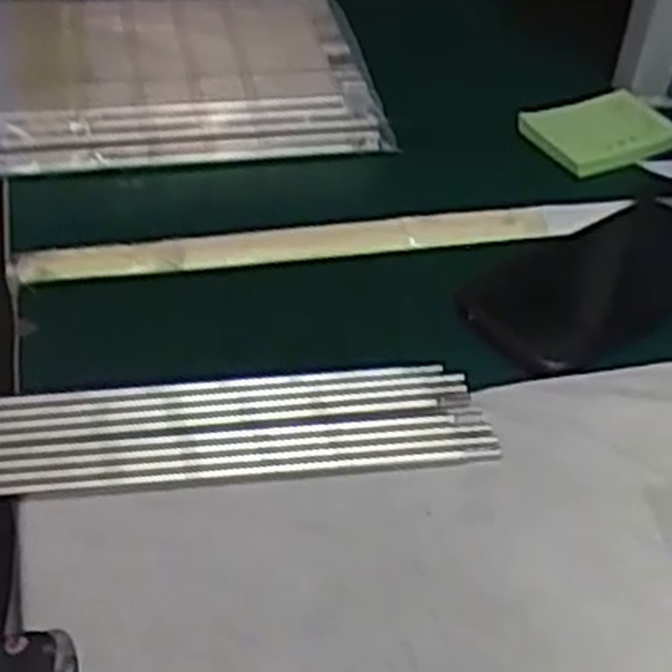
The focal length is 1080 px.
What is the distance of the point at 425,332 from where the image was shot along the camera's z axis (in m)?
0.586

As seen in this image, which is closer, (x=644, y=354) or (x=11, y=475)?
(x=11, y=475)

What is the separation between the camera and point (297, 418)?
1.736 feet

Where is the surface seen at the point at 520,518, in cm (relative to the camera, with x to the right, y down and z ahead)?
(8.5, 8.4, 49.3)

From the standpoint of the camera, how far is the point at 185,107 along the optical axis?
2.394ft

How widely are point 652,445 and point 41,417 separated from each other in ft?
0.974

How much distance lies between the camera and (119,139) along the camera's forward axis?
722 mm

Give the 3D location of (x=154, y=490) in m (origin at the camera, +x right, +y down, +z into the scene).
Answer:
(-0.084, 0.072, 0.499)

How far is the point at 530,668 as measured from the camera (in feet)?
1.396

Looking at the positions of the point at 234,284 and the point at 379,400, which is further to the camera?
the point at 234,284

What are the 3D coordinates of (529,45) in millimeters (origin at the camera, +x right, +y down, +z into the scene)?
(192, -287, 1088)

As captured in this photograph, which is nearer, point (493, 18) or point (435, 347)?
point (435, 347)

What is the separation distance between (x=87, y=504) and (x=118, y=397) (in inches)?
2.33

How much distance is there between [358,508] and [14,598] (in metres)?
0.154

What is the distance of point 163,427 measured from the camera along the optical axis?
0.524 metres

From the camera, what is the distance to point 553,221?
68.4 cm

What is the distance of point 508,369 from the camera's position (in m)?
0.569

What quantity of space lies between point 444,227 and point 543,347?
0.414ft

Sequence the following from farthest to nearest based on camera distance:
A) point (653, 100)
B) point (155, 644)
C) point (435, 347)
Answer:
point (653, 100) > point (435, 347) > point (155, 644)

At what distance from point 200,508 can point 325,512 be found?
58 millimetres

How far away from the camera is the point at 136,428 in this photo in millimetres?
523

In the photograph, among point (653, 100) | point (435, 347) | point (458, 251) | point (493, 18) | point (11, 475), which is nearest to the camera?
point (11, 475)

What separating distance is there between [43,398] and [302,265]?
0.179m
